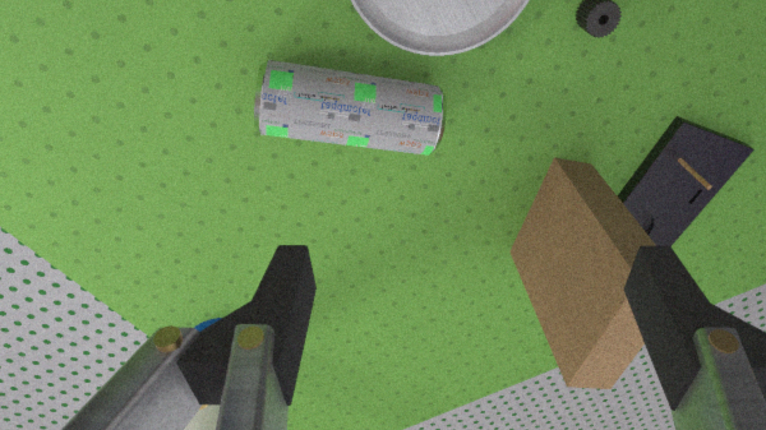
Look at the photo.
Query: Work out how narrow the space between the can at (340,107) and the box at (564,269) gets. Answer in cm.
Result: 12.1 centimetres
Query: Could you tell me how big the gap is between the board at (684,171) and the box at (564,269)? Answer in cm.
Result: 3.6 centimetres
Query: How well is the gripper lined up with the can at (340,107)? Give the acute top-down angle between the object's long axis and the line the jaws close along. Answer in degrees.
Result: 13 deg
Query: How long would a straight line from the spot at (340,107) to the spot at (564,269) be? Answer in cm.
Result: 22.2 centimetres
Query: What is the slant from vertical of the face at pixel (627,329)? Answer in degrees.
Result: 90 deg
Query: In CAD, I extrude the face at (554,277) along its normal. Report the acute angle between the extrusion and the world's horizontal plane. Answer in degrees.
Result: 0 deg
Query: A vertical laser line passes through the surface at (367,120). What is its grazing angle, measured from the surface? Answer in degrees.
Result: 79 deg
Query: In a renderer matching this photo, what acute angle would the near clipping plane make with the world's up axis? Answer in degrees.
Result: 53 deg
